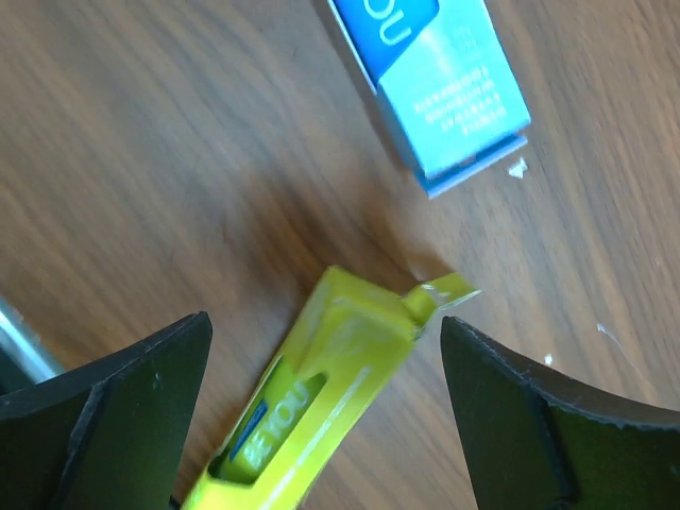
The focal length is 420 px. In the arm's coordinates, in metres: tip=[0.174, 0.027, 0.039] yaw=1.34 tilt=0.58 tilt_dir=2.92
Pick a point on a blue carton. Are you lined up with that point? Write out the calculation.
Blue carton: at (430, 57)
Spot straight below the gripper: (324, 326)
Gap right in the picture ~ 0.033 m
Gap up in the picture ~ 0.089 m
Picture right, in the arm's axes = (cos(yaw), sin(yaw)) = (cos(1.34), sin(1.34)) = (0.229, 0.973)
Picture up, in the arm's axes = (-sin(yaw), cos(yaw)) = (-0.973, 0.229)
Move = gap right * picture right + gap up * picture up = 0.033 * (0.229, 0.973) + 0.089 * (-0.973, 0.229) = (-0.079, 0.052) m
New position = tip + move = (0.174, 0.027) + (-0.079, 0.052) = (0.095, 0.079) m
Length of the move = sqrt((-0.079)**2 + 0.052**2) = 0.095 m
Lined up (within 0.02 m)? 0.095 >= 0.02, so no
